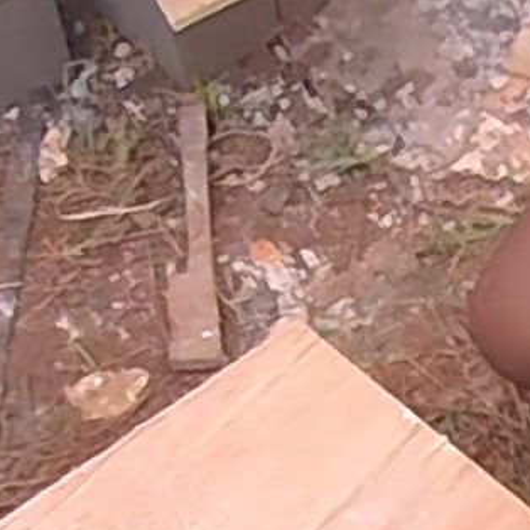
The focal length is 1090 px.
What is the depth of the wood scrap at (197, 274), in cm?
81.2
